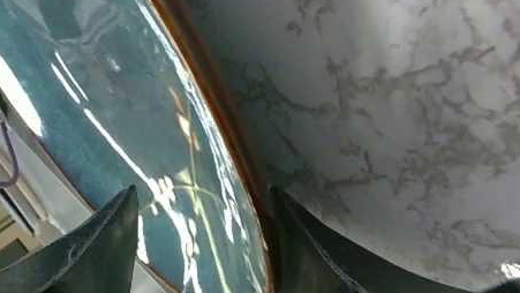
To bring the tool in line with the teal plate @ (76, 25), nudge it left.
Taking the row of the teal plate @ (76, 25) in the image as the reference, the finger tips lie below it.
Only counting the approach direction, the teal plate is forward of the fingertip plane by 6 cm.
